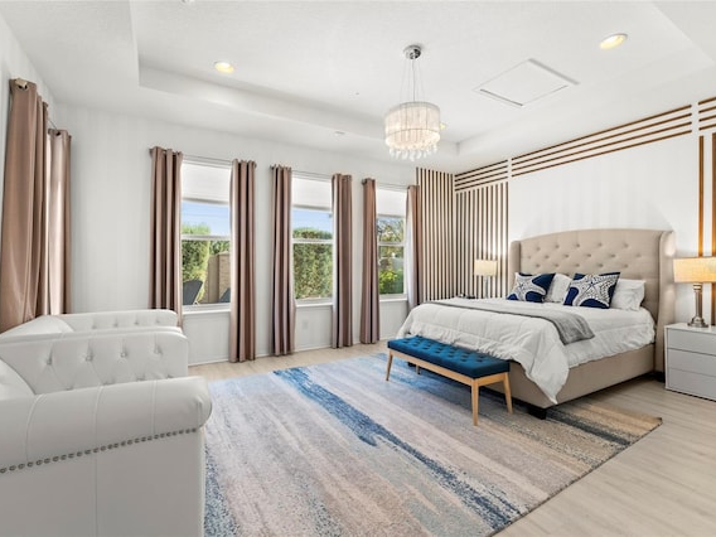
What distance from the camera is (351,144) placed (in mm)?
4886

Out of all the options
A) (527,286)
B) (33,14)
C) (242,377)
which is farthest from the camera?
(527,286)

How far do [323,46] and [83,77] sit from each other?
2049mm

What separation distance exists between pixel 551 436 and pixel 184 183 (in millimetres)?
4361

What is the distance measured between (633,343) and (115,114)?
18.7 feet

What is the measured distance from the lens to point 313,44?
3.01 m

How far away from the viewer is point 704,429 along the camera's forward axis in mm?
2650

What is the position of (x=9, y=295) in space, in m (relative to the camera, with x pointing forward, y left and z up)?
(2.10, 2.05, -0.16)

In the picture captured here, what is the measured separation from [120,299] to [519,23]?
14.6 ft

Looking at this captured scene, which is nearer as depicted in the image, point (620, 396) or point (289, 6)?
point (289, 6)

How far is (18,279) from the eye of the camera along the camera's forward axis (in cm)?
217

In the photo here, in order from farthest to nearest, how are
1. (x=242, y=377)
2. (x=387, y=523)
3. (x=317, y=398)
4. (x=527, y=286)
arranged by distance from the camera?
(x=527, y=286), (x=242, y=377), (x=317, y=398), (x=387, y=523)

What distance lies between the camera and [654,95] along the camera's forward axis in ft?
12.0

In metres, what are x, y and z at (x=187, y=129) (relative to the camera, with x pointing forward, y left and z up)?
(4.22, 2.00, 1.62)

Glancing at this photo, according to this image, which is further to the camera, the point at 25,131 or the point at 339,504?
the point at 25,131

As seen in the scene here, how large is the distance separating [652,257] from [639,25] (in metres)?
2.32

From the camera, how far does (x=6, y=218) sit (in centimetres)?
212

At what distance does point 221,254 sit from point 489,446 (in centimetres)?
359

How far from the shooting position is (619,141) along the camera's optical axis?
4362 mm

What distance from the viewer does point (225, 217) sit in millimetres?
4529

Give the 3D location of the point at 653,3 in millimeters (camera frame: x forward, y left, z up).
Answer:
(2420, -1909, 1717)

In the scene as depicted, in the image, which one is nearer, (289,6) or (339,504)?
(339,504)

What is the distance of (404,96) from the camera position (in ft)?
13.0
